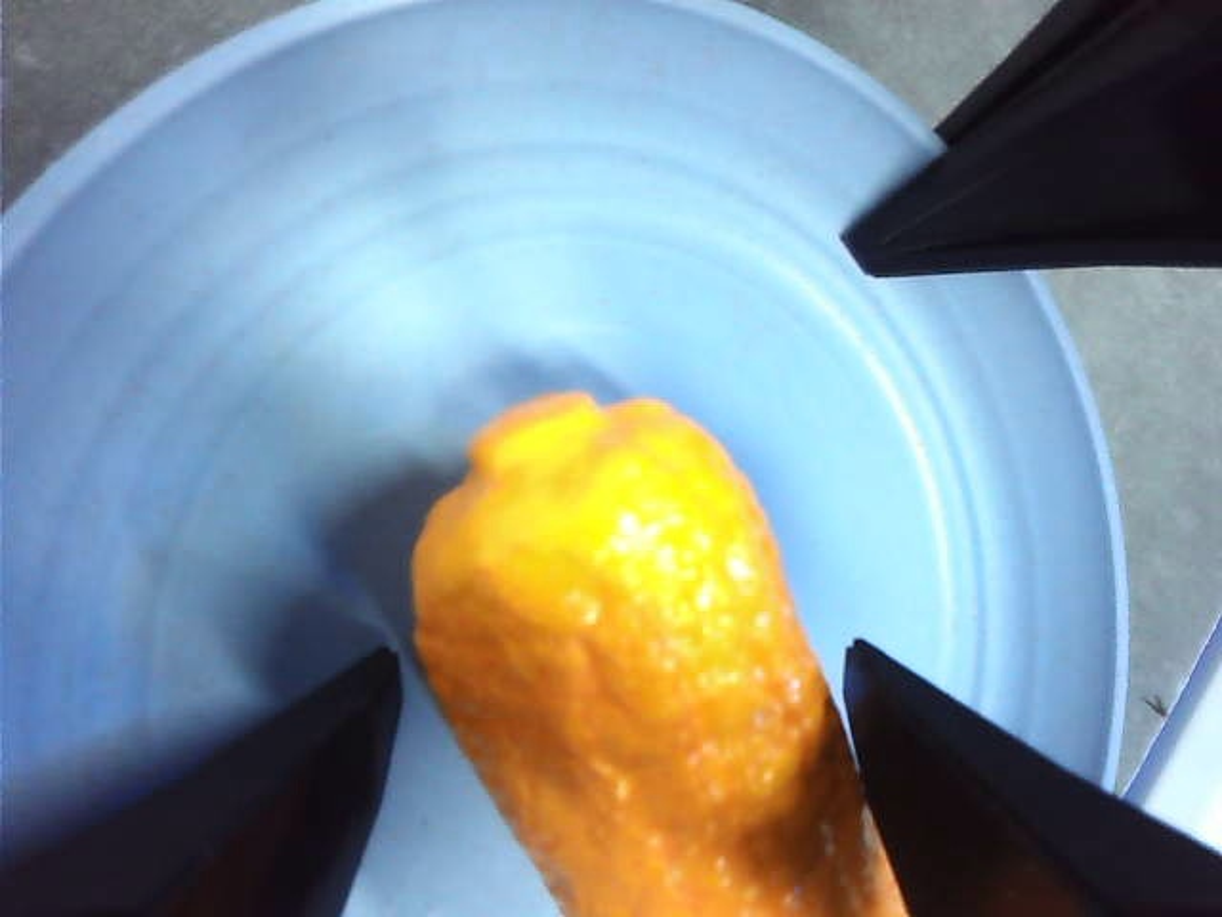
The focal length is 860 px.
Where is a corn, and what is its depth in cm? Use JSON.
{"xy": [631, 650], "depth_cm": 10.6}
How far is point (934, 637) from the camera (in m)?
0.19
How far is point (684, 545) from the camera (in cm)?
10.9
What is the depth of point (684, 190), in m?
0.16
